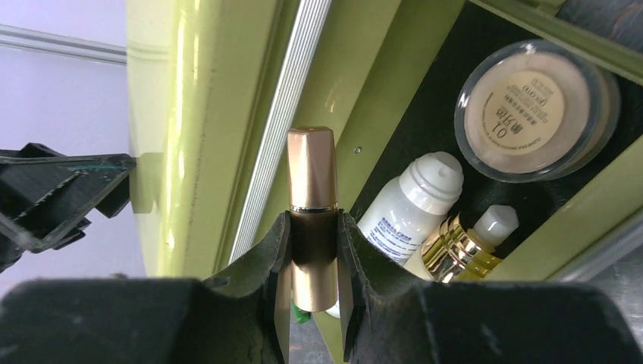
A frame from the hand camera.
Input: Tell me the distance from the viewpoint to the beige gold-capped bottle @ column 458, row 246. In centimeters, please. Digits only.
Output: 16.3
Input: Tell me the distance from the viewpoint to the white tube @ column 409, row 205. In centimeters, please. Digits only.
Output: 18.8
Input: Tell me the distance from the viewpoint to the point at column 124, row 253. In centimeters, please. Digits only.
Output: 67.7
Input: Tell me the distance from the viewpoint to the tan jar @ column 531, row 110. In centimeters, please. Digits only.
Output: 14.1
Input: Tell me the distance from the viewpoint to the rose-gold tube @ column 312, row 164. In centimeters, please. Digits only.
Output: 12.3
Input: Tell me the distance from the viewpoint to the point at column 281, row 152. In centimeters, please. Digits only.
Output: 17.3
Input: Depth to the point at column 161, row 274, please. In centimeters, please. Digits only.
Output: 20.5
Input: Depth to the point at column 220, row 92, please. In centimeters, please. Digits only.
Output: 13.2
